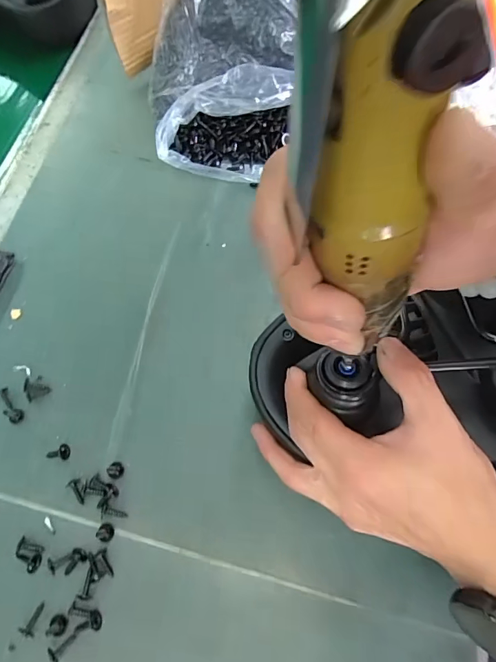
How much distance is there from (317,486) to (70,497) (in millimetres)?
205

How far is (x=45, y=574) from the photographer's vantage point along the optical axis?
33.5 centimetres

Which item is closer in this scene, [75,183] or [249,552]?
[249,552]

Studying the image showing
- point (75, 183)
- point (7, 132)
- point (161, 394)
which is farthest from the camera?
point (7, 132)

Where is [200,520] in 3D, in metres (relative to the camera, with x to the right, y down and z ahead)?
(-0.039, 0.149, 0.347)

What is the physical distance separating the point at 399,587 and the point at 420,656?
0.041 metres

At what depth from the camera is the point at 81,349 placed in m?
0.404

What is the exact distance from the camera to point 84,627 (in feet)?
1.066

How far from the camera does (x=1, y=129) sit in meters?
0.659

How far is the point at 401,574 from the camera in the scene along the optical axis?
0.329 meters

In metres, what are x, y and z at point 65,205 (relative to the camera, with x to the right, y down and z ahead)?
(-0.201, -0.138, 0.445)

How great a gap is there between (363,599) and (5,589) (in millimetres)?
271

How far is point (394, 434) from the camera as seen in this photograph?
260 mm

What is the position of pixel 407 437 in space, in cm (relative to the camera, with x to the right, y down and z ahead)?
(9.0, 6.0, 25.3)

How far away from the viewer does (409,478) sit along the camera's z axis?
24.4 cm

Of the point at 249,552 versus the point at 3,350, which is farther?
the point at 3,350

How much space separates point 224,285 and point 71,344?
0.523 ft

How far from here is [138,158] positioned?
1.563ft

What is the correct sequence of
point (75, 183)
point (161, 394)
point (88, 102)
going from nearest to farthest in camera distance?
point (161, 394) → point (75, 183) → point (88, 102)

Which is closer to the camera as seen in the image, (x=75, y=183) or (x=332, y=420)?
(x=332, y=420)

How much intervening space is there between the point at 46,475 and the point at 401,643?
0.295 m

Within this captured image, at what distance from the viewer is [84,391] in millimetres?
388

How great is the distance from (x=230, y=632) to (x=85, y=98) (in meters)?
0.585
